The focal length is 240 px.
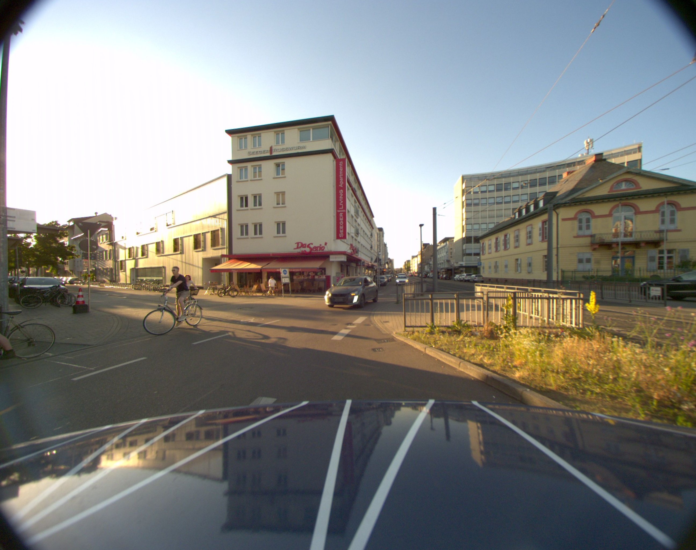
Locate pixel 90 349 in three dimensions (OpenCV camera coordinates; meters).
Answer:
(-6.25, 1.73, 5.90)

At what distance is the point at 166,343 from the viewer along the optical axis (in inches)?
246

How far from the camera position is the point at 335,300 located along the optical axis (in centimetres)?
1055

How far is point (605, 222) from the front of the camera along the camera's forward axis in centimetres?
2446

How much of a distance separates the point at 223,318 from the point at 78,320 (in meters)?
5.70

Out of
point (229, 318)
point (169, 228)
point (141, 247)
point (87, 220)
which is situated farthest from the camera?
point (87, 220)

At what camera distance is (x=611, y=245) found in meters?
23.9

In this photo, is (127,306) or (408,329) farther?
(127,306)

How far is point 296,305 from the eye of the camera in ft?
43.7

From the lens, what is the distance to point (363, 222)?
141ft

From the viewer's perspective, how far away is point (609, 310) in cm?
1012

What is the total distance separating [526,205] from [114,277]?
7143cm

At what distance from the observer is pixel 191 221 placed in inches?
1117

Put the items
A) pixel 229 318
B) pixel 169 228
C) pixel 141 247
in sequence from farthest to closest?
pixel 141 247
pixel 169 228
pixel 229 318

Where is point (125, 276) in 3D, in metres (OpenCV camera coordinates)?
(-39.64, -0.18, 43.25)

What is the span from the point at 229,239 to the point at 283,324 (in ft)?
64.8

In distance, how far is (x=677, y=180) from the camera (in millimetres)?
21838

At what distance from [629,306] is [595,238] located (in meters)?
18.8

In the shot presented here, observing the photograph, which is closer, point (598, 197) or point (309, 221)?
point (309, 221)

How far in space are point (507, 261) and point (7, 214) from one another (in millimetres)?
46932

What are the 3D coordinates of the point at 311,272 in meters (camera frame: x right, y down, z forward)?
(-3.49, -0.42, 22.36)

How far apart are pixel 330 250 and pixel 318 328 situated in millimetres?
15538

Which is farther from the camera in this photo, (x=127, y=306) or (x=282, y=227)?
(x=282, y=227)
